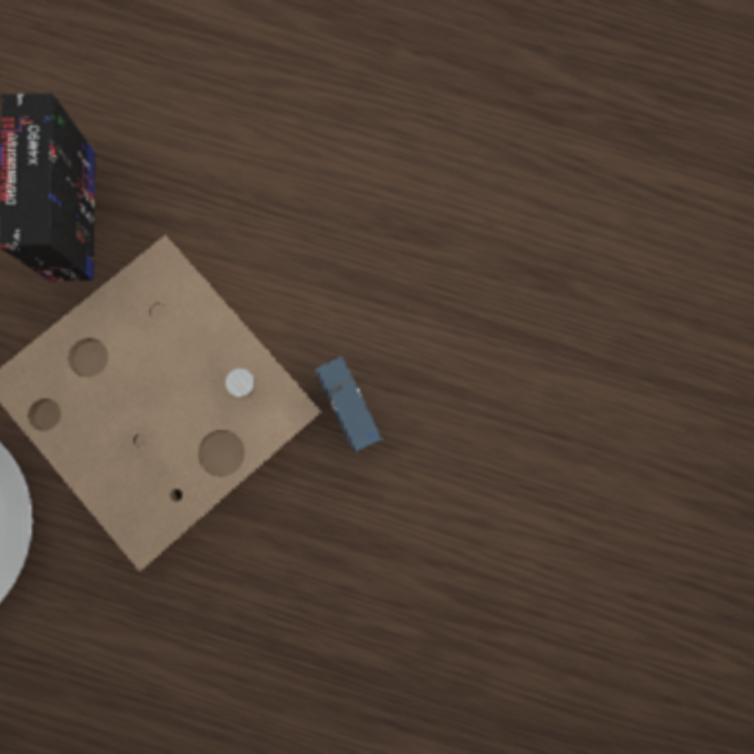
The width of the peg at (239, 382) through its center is 2 centimetres.
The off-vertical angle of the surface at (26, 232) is 90°.
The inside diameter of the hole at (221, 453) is 3 centimetres.
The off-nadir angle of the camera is 10°.
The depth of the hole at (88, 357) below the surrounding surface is 1 centimetre.
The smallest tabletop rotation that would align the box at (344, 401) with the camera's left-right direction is 64°.
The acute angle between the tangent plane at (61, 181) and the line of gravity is 0°.
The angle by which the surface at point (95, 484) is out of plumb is 90°.
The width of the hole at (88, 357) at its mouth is 3 centimetres.
